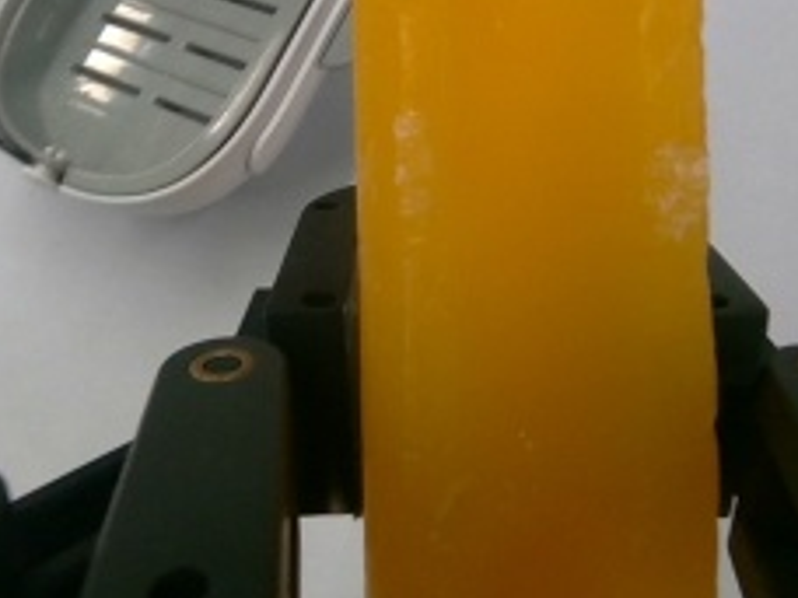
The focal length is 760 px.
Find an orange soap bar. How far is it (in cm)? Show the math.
Position in the image: (540, 382)
Opposite edges: (363, 272), (706, 265)
Apparent size = sqrt((706 - 363)^2 + (272 - 265)^2) = 343 px
Actual size: about 3.4 cm
Distance = focal length * actual size / apparent size = 760 * 3.4 / 343 = 7.5 cm
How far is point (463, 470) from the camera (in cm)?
7.3
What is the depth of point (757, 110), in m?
0.23
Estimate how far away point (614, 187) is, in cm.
7.4
